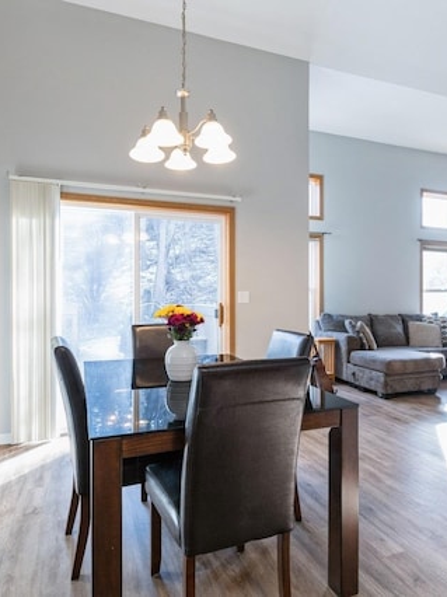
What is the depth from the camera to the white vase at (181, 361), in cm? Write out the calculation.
Edges: (180, 340), (180, 382)
Actual size across the line of sight ≈ 21.3 cm
Apparent size = 382 - 340 = 42 px
Focal length ≈ 410 px
Depth = focal length * actual size / apparent size = 410 * 21.3 / 42 = 207.9 cm
